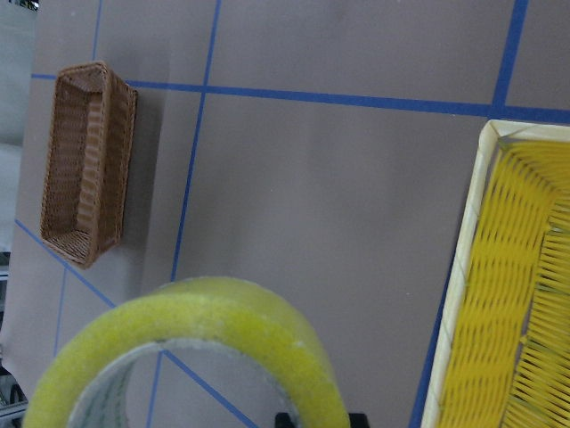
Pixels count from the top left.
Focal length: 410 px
Sanity check: how long is the basket at (93, 102) really?
~0.327 m
Is the basket at (93, 102) nearer to the camera than the tape, or the other way round?
The tape
